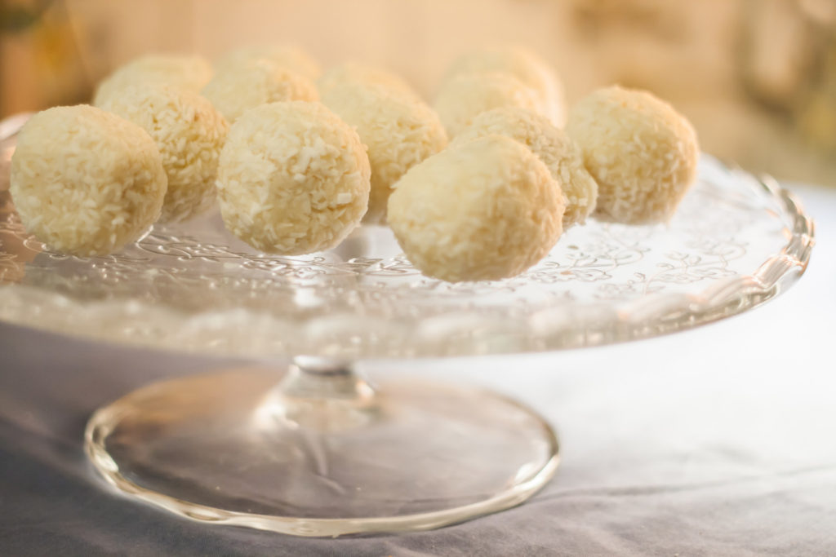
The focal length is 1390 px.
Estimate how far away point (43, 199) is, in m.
0.301
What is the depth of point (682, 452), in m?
0.363
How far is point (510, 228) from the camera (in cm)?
29.4
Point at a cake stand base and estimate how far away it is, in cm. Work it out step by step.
Pixel: (322, 449)
Opposite edges: (85, 443), (557, 459)
Apparent size = sqrt((557 - 85)**2 + (459 - 443)**2) = 472 px
Real size ~ 11.8 cm
Distance from the camera = focal length * real size / apparent size = 1390 * 11.8 / 472 = 34.8 cm
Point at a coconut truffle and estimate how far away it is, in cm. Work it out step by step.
Pixel: (478, 210)
Opposite edges: (390, 225), (562, 197)
Apparent size = sqrt((562 - 390)**2 + (225 - 197)**2) = 174 px
Real size ~ 3.7 cm
Distance from the camera = focal length * real size / apparent size = 1390 * 3.7 / 174 = 29.6 cm
